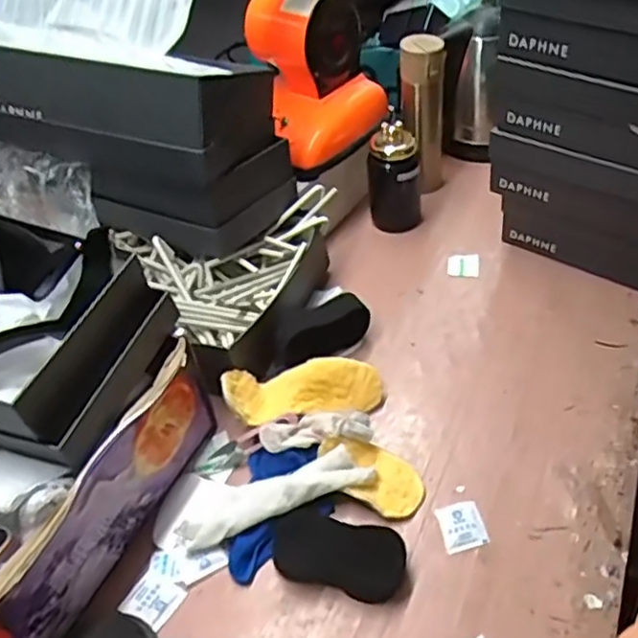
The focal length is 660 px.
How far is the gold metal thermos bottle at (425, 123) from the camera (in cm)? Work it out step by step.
Edges: (422, 33), (422, 194)
Actual size ≈ 24.9 cm
Size in pixels = 194 - 33 = 161 px
Distance from the camera = focal length · actual size / size in pixels = 660 · 24.9 / 161 = 102.1 cm
